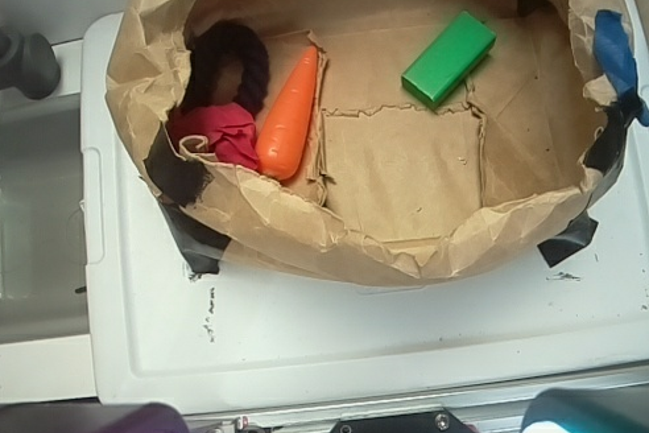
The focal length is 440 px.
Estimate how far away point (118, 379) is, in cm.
28.7
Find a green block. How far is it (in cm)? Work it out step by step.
Pixel: (450, 58)
Endpoints: (414, 96), (484, 22)
Size in the image = √((484 − 414)² + (96 − 22)²) = 102 px
Physical size ≈ 6.7 cm
Distance from the camera = focal length × physical size / size in the image = 440 × 6.7 / 102 = 28.9 cm
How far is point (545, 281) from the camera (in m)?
0.284
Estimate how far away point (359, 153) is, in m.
0.290
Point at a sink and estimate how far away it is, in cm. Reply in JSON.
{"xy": [8, 246], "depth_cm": 34.0}
